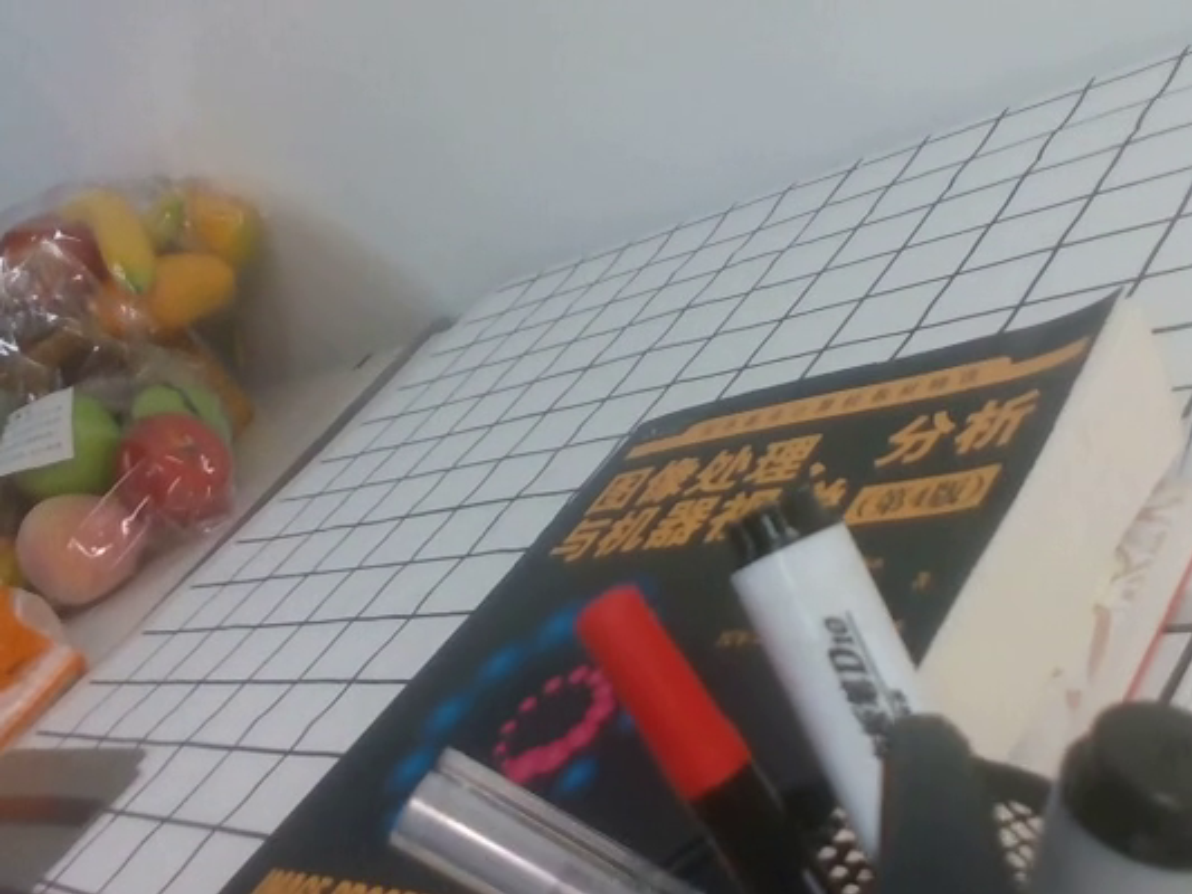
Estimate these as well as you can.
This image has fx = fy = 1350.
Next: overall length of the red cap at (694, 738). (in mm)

26 millimetres

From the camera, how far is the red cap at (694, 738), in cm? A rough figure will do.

16 centimetres

